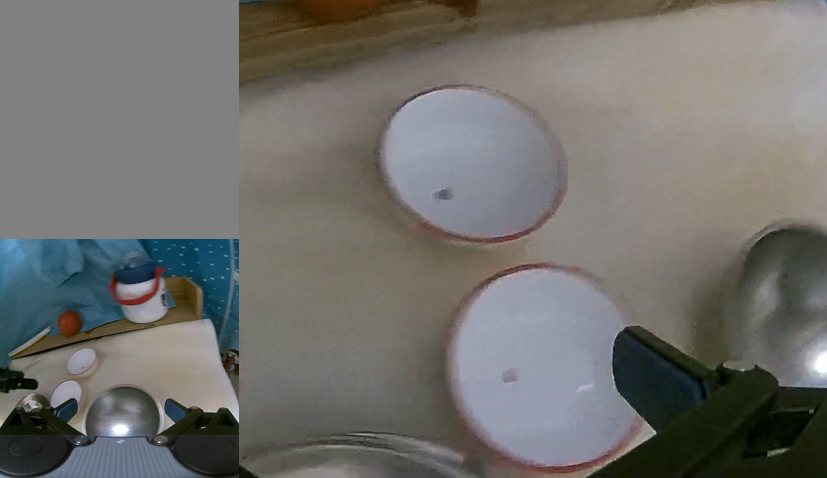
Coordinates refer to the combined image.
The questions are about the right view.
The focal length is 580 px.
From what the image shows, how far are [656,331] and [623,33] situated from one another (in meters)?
0.177

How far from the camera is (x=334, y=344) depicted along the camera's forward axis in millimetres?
232

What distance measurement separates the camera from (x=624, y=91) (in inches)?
14.01

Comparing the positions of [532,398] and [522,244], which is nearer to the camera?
[532,398]

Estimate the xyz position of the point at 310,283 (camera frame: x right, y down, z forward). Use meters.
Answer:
(-0.095, 0.020, 0.241)

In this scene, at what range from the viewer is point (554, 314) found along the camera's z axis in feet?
0.816

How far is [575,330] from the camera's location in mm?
252

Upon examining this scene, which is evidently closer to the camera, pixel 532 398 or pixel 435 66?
pixel 532 398

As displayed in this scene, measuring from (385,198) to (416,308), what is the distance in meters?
0.058

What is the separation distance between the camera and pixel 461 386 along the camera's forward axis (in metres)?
0.209

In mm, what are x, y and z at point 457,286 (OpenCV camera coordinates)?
(-34, 21, 264)

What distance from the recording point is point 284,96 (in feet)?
0.893

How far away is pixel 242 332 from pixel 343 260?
0.183 ft

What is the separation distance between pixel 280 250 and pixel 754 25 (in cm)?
32.9

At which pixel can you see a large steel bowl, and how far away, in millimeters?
[808,310], 256 millimeters

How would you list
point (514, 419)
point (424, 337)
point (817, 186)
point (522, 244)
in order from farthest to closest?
1. point (817, 186)
2. point (522, 244)
3. point (424, 337)
4. point (514, 419)

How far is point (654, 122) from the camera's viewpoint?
35.5 centimetres

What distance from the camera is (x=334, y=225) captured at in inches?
10.15
